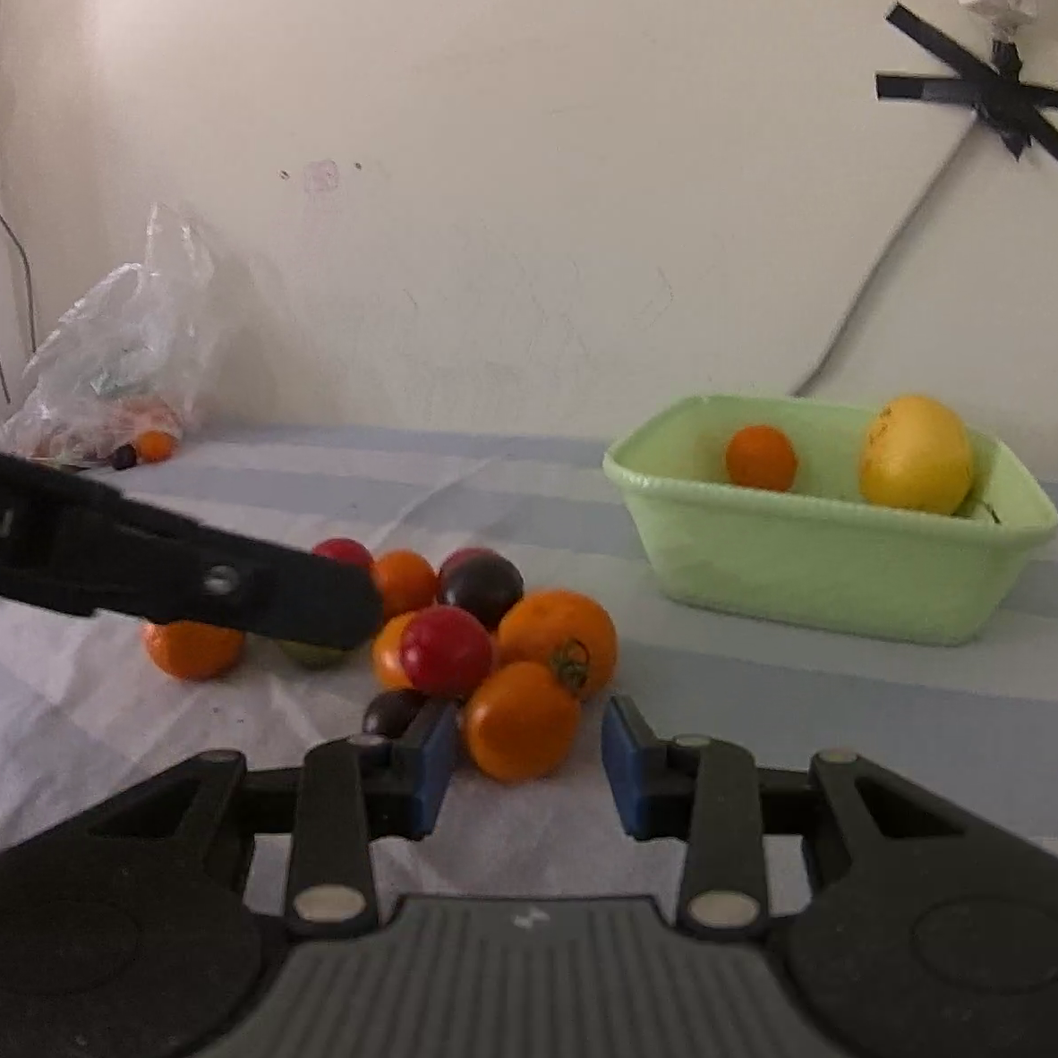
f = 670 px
### right or left: where does the orange tomato at column 519, row 721 have to go to get to the plastic bag at column 126, row 366?
left

### in the frame, does the orange tomato at column 519, row 721 sit left or right of the lemon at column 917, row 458?
left

### i need to know: does the orange tomato at column 519, row 721 go farther from the camera or closer to the camera when it's moved to the plastic bag at column 126, row 366?
farther

### At a 2 centimetres opening, is the orange tomato at column 519, row 721 narrow enough for the gripper fingers? (Y/N)
N

### Direction in the image for moving the lemon to the orange tomato at column 519, row 721? Answer up or down.
down

